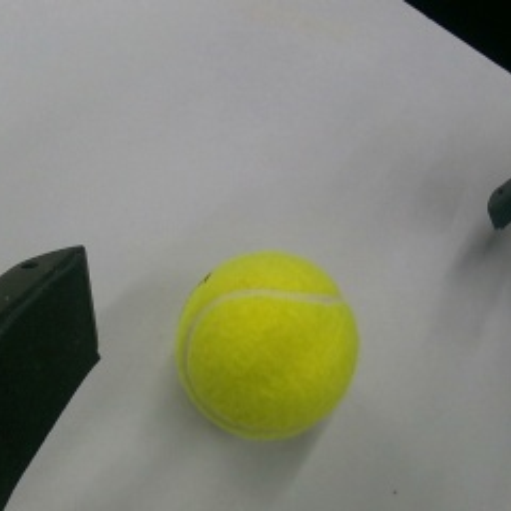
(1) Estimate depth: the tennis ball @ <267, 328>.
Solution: Roughly 14.0 cm from the viewpoint.
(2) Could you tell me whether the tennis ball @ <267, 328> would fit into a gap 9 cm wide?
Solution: yes
